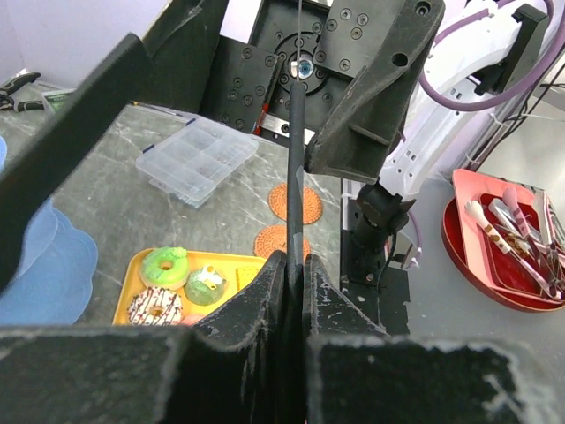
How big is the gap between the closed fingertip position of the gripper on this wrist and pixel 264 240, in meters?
0.516

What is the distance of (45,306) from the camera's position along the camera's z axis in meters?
0.515

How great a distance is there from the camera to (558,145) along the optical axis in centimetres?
100.4

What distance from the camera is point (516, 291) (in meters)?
0.675

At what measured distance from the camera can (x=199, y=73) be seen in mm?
219

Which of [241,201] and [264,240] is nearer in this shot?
[264,240]

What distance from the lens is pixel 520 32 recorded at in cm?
39.8

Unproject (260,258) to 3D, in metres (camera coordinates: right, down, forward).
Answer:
(-0.034, 0.076, 0.630)

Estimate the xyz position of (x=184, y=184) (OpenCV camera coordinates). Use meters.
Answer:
(-0.167, -0.048, 0.676)

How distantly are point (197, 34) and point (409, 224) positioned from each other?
25.74 inches

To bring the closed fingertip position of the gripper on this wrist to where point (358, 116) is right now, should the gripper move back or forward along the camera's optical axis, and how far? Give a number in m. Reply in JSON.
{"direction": "forward", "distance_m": 0.026}

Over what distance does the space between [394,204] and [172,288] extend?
0.353m

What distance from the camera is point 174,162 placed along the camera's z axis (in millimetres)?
698

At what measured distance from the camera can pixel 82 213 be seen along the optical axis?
630 mm

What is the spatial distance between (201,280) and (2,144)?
0.910 ft

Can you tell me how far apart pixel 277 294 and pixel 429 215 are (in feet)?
2.524

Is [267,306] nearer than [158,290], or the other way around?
[267,306]

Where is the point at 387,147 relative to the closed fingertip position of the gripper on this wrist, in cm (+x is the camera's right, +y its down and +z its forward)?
(5.1, -5.4, 5.6)

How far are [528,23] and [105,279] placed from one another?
2.043ft

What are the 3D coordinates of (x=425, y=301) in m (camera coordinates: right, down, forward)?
(0.250, 0.156, 0.644)

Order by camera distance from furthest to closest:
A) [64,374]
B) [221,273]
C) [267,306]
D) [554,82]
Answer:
[554,82] > [221,273] > [267,306] > [64,374]

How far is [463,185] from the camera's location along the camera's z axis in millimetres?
826

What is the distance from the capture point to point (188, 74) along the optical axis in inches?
8.23

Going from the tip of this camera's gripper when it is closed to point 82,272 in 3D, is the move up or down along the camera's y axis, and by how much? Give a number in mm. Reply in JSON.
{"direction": "down", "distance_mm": 65}

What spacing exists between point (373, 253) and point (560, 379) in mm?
371

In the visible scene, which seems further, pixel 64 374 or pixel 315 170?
pixel 315 170

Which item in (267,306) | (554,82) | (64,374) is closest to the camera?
(64,374)
